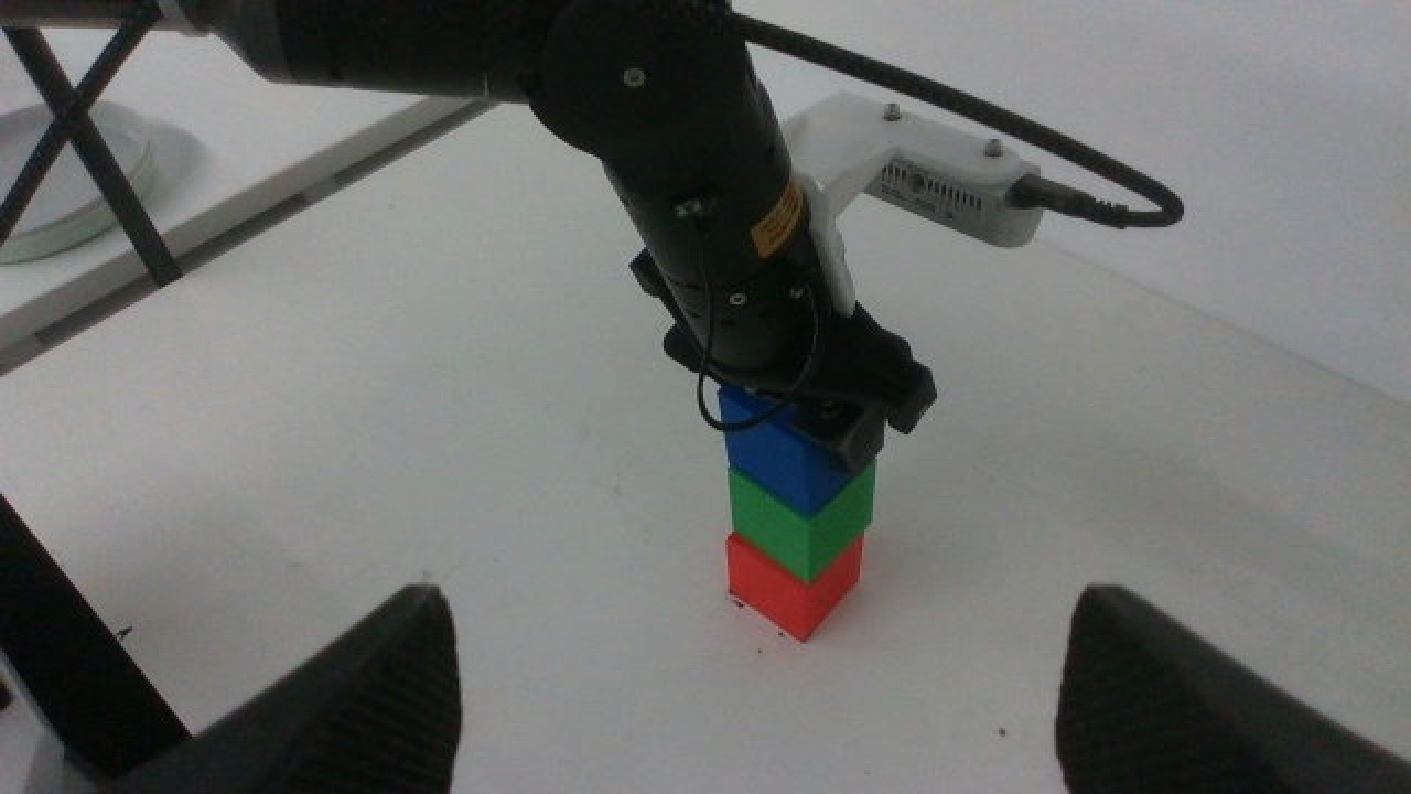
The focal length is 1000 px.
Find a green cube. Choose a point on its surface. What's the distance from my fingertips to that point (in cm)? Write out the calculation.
Where the fingertips would meet: at (761, 660), depth ~ 11.9 cm
Green cube: at (801, 541), depth ~ 45.4 cm
Forward = object depth - fingertip depth = 45.4 - 11.9 = 33.5 cm
Right of the fingertips ~ 3.7 cm
Down from the fingertips ~ 3.5 cm
Straight-line distance = sqrt(forward**2 + right**2 + down**2) = sqrt(33.5**2 + 3.7**2 + 3.5**2) = 33.9 cm
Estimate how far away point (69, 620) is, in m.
0.54
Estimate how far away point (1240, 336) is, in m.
0.66
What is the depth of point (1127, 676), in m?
0.10
